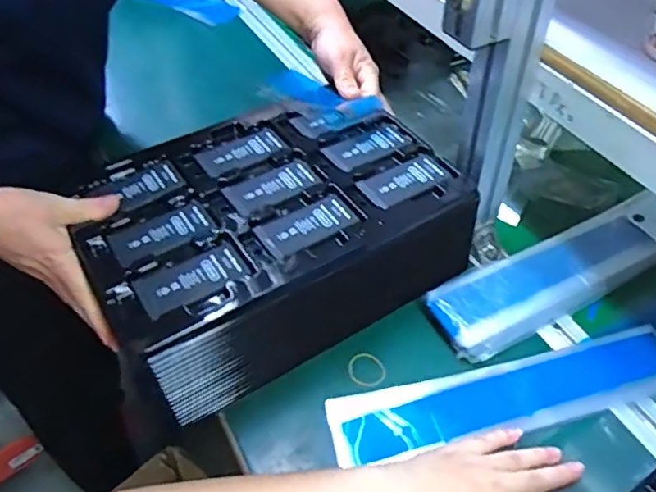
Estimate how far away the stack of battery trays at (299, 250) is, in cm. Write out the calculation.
Opposite edges: (107, 322), (456, 170)
Physical size: about 37.4 cm
Size in pixels = sqrt((456 - 107)^2 + (322 - 170)^2) = 381 px
Focal length: about 590 px
Depth = focal length * physical size / size in pixels = 590 * 37.4 / 381 = 57.9 cm
